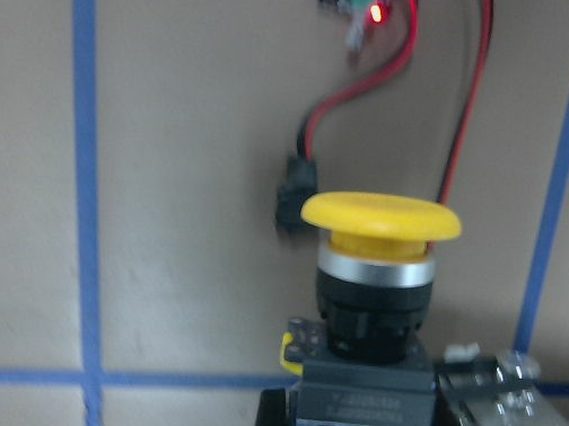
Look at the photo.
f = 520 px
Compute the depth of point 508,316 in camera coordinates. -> 293 mm
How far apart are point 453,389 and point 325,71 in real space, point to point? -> 165 mm
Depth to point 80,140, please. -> 258 mm
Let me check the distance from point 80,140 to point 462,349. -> 228 mm
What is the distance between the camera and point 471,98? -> 261 mm
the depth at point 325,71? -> 256 mm
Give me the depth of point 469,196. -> 275 mm
